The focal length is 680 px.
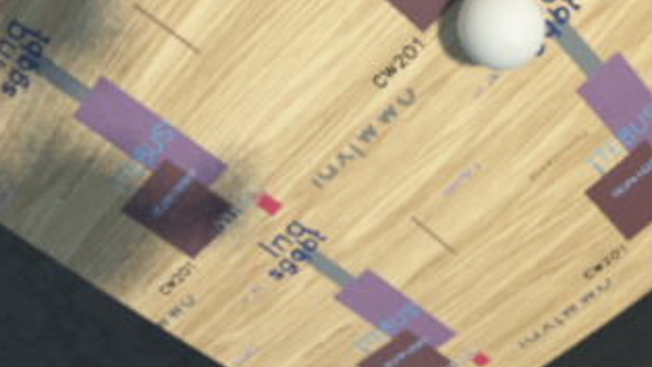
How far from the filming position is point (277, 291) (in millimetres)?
407

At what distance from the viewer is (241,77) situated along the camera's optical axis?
0.332m

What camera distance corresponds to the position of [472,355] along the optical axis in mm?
439

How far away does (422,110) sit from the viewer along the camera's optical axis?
1.124ft

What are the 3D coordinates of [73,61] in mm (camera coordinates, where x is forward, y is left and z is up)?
(324, 126, 63)

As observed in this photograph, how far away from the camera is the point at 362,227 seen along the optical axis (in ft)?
1.251

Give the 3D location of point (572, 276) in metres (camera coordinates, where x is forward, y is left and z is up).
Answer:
(0.403, -0.153, -0.056)

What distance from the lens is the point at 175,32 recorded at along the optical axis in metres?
0.318

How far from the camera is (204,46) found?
322mm

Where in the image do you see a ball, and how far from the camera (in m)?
(501, 25), 0.279 m

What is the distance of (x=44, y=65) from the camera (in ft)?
1.065
